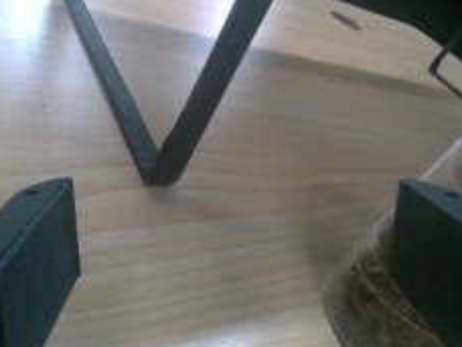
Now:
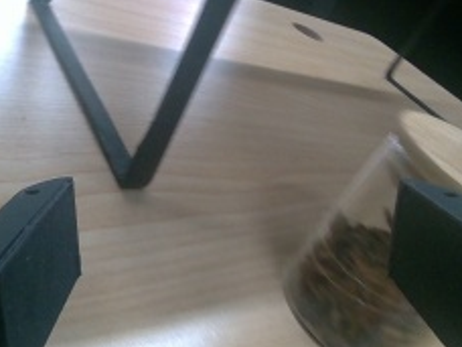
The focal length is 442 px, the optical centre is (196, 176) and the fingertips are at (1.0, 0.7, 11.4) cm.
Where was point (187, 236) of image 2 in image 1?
[217, 240]
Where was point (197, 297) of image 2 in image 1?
[227, 311]
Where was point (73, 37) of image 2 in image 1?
[101, 20]
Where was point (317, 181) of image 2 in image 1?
[358, 182]
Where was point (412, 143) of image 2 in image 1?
out of view
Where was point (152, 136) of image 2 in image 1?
[181, 129]
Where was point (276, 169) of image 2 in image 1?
[315, 167]
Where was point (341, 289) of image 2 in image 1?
[391, 309]
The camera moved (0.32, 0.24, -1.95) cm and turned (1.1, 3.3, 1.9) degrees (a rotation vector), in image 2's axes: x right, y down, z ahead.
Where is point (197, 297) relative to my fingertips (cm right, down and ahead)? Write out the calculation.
In image 1: (227, 311)
Lens distortion: small
With the camera's turn undone = (227, 311) rotated by (-1.1, -3.3, -1.9) degrees = (206, 319)
Shift in y = 319 − 297 = 22 px
Pixels from centre = 319 − 176 = 143 px
Depth = (focal length × move down − pixels from centre × move ahead) ÷ shift = (442 × 0.24 − 143 × (-1.95)) ÷ 22 = (106.08 − (-278.85)) ÷ 22 = 384.93 ÷ 22 = 17.5 cm
Right of the camera = (x − centre x) × depth ÷ focal length = (197 − 196) × 17.5 ÷ 442 = 0.0 cm
Down from the camera = (y − centre y) × depth ÷ focal length = (297 − 176) × 17.5 ÷ 442 = 4.8 cm
Offset = (right, down, depth) − fingertips = (0.0, 4.8, 17.5) − (1.0, 0.7, 11.4) = (-1.0, 4.1, 6.1) cm
If I closed now, would that point be between the fingertips? no
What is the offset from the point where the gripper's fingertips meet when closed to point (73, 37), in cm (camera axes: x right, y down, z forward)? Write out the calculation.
In image 1: (101, 20)
Lens distortion: small
With the camera's turn undone = (101, 20) rotated by (-1.1, -3.3, -1.9) degrees = (70, 31)
Shift in y = 31 − 37 = -6 px, too small to triangulate
Depth by eye ≈ 29.5 cm
Right of the camera = (x − centre x) × depth ÷ focal length = (73 − 196) × 29.5 ÷ 442 = -8.2 cm
Down from the camera = (y − centre y) × depth ÷ focal length = (37 − 176) × 29.5 ÷ 442 = -9.3 cm
Offset = (right, down, depth) − fingertips = (-8.2, -9.3, 29.5) − (1.0, 0.7, 11.4) = (-9.2, -10.0, 18.1) cm
If I closed now, would that point be between the fingertips? no
